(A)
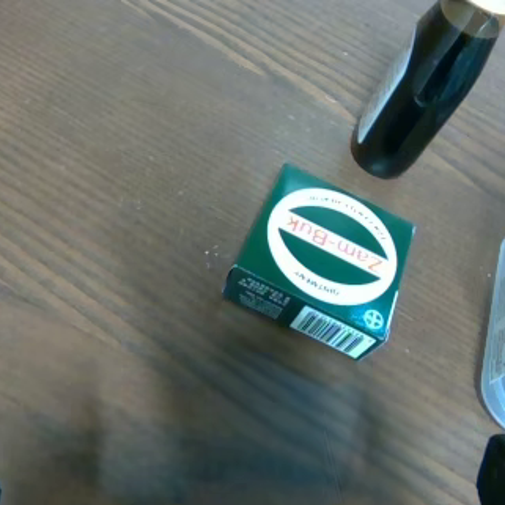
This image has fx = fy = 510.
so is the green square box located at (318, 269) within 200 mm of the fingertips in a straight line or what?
yep
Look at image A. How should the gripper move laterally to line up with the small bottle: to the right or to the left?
right
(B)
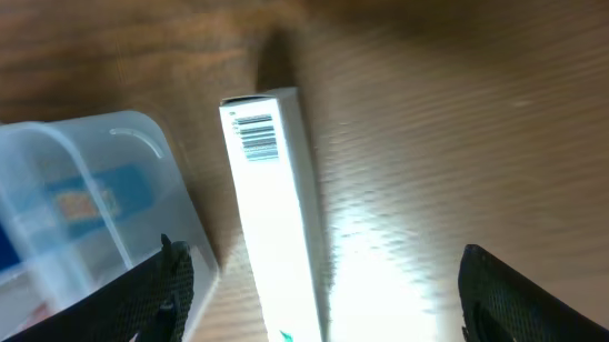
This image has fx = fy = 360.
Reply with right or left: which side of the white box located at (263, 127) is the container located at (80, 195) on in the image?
left
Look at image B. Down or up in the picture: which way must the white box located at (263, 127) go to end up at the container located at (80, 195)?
down
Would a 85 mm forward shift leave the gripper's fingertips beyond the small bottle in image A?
nope
